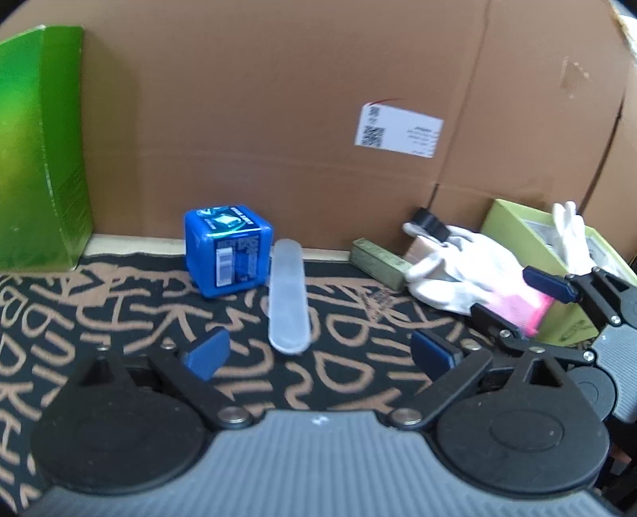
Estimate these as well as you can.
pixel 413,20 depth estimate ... 17.8cm.
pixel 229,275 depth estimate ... 21.5cm.
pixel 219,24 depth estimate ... 16.4cm.
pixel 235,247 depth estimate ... 20.7cm.
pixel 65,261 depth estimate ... 19.1cm.
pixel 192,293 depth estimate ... 21.6cm.
